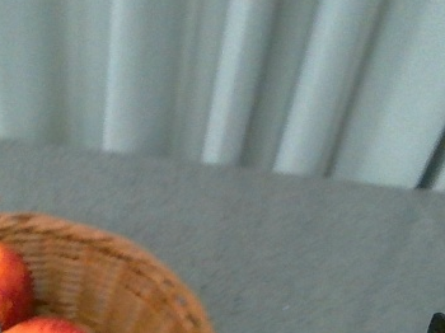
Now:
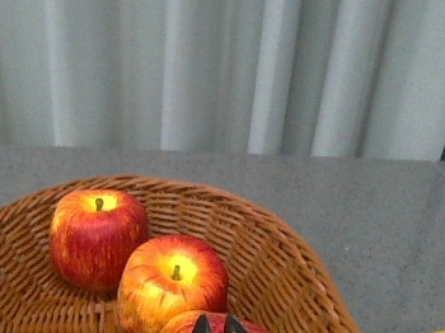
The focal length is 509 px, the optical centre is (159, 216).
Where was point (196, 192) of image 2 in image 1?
[104, 245]
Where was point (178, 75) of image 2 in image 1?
[125, 69]
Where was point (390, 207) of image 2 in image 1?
[347, 251]
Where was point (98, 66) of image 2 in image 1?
[34, 49]
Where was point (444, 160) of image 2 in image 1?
[421, 189]
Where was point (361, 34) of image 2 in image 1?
[341, 42]
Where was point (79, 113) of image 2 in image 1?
[11, 102]
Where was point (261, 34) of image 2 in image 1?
[224, 30]
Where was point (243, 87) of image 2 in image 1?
[202, 87]
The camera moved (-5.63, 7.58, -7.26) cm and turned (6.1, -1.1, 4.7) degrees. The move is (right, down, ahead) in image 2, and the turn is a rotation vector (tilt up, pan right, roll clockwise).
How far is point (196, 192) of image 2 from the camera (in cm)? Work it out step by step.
In image 1: (104, 245)
Lens distortion: small
Without the rotation = (104, 245) rotated by (-6.1, 1.1, -4.7) degrees = (118, 304)
Disparity in y = 304 − 192 = 112 px
Pixels from centre = 304 − 216 = 88 px
Depth = (focal length × move down − pixels from centre × move ahead) / disparity = (509 × 7.58 − 88 × (-7.26)) / 112 = (3858.22 − (-638.88)) / 112 = 4497.1 / 112 = 40.2 cm
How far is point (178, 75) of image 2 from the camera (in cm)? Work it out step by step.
In image 1: (125, 69)
Lens distortion: small
Without the rotation = (125, 69) rotated by (-6.1, 1.1, -4.7) degrees = (126, 129)
Disparity in y = 129 − 75 = 54 px
Pixels from centre = 129 − 216 = -87 px
Depth = (focal length × move down − pixels from centre × move ahead) / disparity = (509 × 7.58 − (-87) × (-7.26)) / 54 = (3858.22 − 631.62) / 54 = 3226.6 / 54 = 59.8 cm
